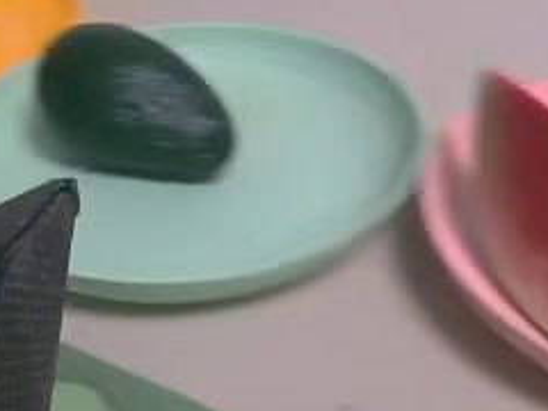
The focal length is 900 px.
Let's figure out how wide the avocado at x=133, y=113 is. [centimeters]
5

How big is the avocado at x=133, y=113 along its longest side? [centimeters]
8

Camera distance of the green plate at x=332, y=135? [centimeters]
38

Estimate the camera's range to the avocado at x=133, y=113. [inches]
13

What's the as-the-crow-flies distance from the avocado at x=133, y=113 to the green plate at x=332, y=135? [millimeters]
85

